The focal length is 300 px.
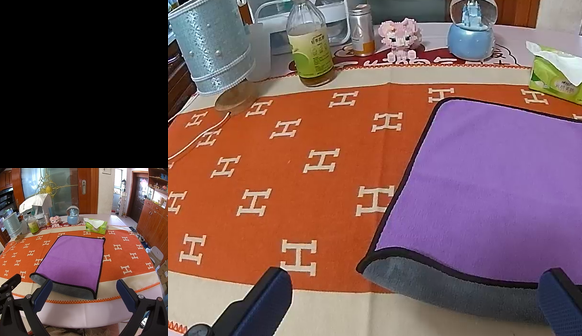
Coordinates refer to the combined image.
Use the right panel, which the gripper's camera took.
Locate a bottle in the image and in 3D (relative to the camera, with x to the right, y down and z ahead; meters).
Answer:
(311, 41), at (-0.119, -0.228, 0.489)

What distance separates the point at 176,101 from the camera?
133.4 cm

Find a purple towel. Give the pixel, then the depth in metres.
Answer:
(503,193), 0.343 metres

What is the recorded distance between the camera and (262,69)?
0.612m

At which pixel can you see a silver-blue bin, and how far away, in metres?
(215,48), 0.435 metres

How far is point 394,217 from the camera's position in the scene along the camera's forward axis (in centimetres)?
34.3

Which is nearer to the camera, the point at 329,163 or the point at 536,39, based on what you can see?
the point at 329,163

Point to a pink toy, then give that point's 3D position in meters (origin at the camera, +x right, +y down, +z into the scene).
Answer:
[400, 36], at (0.047, -0.273, 0.564)

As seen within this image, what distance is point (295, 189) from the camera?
396 millimetres

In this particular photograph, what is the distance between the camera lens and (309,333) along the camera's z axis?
0.267 meters

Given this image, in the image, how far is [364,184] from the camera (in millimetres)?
387

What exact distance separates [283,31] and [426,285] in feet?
2.184

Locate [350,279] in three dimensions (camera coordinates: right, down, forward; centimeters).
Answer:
(-2.8, 12.0, 30.3)

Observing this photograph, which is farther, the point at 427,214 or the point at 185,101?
the point at 185,101

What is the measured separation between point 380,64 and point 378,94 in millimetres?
115

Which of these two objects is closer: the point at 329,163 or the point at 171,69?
the point at 329,163

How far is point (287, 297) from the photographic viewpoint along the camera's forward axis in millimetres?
109

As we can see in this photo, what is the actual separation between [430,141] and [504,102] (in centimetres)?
17.2

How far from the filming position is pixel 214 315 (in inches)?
11.29

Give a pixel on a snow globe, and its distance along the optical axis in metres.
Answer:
(472, 23), 0.529 metres

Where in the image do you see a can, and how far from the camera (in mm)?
(362, 31), 591 mm

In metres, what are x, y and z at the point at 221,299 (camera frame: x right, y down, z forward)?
(-0.194, 0.155, 0.300)

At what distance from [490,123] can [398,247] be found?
0.256 m
